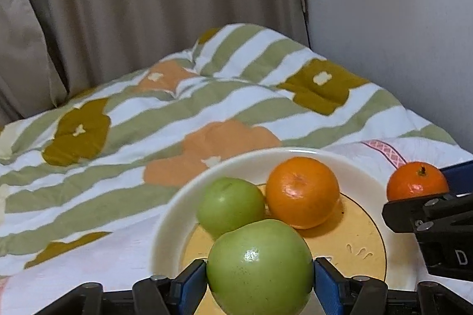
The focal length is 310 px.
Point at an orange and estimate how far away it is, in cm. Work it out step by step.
Pixel: (301, 188)
Endpoints: (270, 175), (334, 209)
Apparent size = √((334 − 270)² + (209 − 175)²) = 72 px
True size ≈ 5.7 cm
Distance = focal length × true size ÷ apparent size = 310 × 5.7 ÷ 72 = 24.5 cm
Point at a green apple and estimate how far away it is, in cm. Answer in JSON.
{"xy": [259, 271], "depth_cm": 12.6}
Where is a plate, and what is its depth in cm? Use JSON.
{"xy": [356, 239], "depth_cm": 24.0}
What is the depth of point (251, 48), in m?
0.901
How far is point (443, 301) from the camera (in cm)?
8.5
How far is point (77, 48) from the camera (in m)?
0.933
